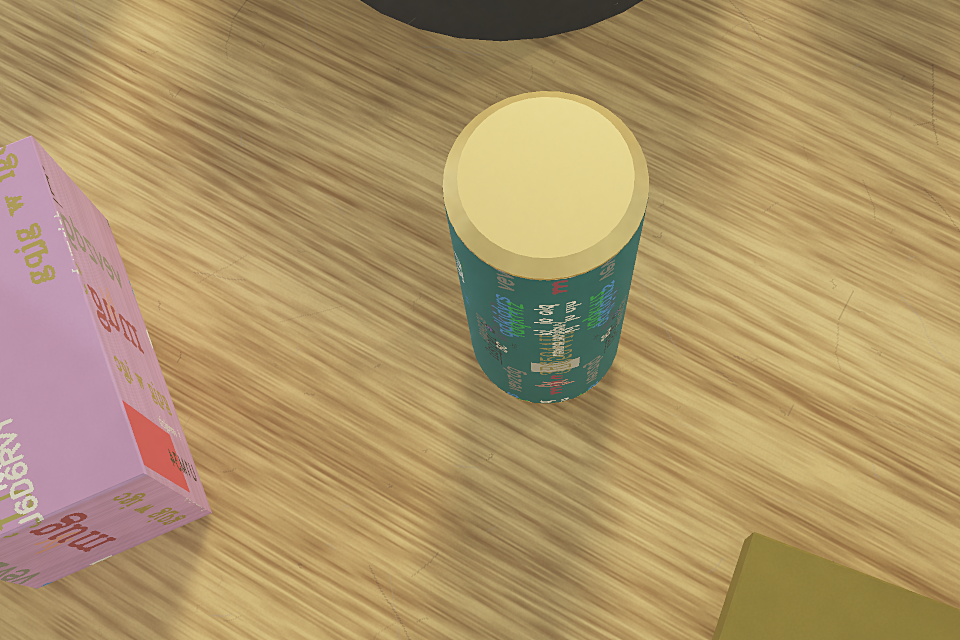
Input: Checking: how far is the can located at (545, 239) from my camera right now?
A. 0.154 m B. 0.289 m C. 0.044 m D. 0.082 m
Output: B. 0.289 m
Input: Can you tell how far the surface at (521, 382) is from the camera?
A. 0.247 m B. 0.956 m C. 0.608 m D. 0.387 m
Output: D. 0.387 m
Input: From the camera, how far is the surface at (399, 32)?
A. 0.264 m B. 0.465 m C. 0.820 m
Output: B. 0.465 m
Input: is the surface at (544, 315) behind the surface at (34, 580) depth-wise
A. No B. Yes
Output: A. No
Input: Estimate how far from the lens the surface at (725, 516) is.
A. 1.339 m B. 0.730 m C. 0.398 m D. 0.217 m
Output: C. 0.398 m
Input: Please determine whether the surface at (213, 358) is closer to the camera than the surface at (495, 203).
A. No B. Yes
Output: A. No
